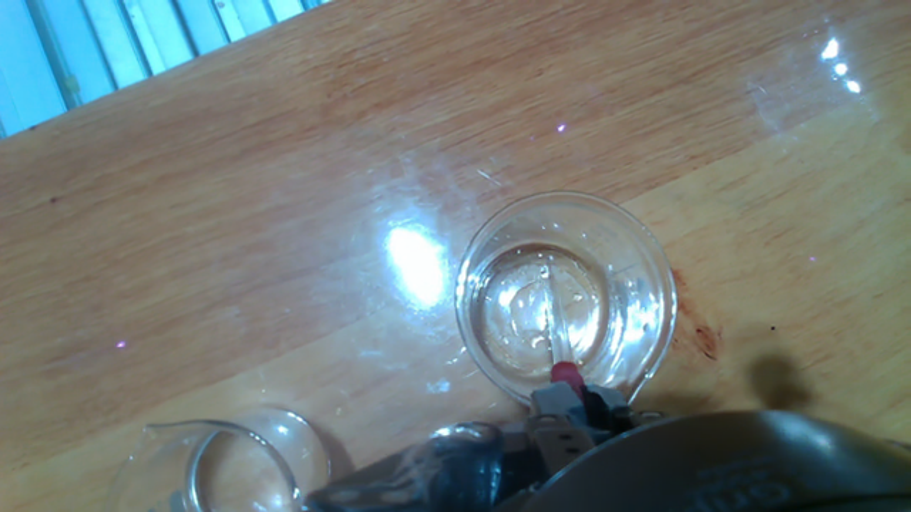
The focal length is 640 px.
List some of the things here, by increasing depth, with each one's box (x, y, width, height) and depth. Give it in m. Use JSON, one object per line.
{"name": "clear glass beaker", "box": [105, 408, 225, 104], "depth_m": 0.320}
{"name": "clear glass beaker", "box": [456, 192, 220, 210], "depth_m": 0.333}

